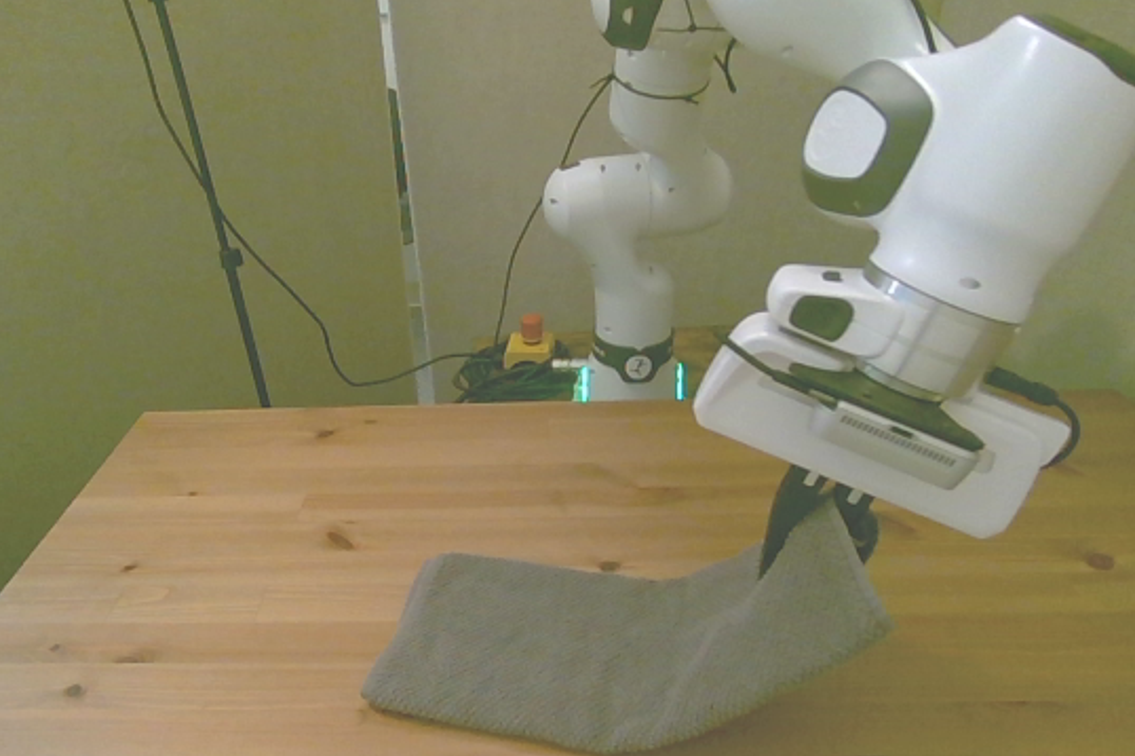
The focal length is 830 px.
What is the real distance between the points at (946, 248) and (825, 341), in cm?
7.4
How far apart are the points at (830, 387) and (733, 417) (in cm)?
5.8
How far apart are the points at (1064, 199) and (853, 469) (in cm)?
17.7
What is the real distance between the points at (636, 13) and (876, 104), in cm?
38.0
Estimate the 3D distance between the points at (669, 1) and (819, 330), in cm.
44.8
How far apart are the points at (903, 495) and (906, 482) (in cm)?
0.9
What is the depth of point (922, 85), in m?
0.449
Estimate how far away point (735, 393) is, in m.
0.507
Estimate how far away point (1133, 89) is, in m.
0.384
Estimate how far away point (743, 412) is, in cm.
51.0
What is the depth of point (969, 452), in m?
0.484
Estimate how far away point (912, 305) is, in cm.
43.7
